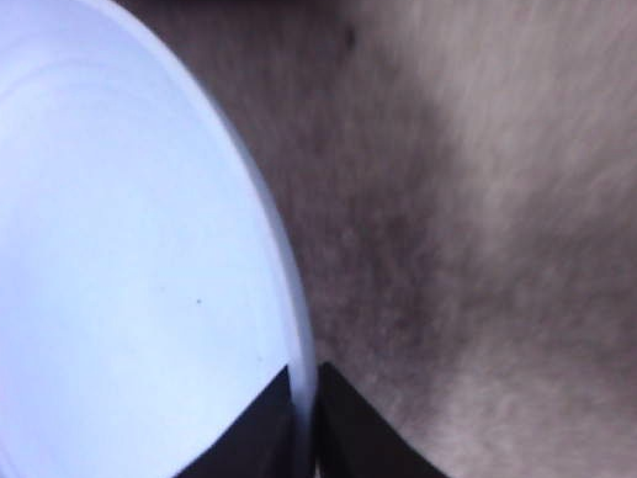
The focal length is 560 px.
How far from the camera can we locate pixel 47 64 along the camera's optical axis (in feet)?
0.510

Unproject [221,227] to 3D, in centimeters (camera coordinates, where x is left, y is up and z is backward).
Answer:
(2.4, 0.3, -13.5)

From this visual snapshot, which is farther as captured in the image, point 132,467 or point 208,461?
point 132,467

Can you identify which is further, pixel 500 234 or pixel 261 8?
pixel 261 8

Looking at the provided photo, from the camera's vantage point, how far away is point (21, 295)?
19.5cm

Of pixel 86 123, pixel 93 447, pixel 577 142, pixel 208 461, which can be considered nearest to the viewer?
pixel 208 461

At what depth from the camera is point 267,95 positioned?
0.177 meters

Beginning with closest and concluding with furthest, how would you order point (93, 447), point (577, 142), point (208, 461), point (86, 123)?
1. point (208, 461)
2. point (577, 142)
3. point (86, 123)
4. point (93, 447)

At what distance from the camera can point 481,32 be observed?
14.7 cm

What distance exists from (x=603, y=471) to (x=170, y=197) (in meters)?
0.124

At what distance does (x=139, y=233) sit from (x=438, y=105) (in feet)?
0.293

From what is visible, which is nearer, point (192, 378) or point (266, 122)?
point (192, 378)

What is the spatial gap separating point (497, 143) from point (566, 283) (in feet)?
0.128

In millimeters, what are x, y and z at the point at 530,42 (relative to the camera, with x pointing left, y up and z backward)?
(-53, 49, -141)

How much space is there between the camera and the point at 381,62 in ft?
0.523

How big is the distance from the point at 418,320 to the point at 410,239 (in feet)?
0.073

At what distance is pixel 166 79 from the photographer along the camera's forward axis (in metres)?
0.132

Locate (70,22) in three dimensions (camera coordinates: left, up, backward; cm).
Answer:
(6.2, 5.4, -14.0)

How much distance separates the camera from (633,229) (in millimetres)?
130

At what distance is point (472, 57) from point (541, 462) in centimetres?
10.4

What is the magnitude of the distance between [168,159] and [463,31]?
0.276 feet

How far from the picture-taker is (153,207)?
15.0 cm

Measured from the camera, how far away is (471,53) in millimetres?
148
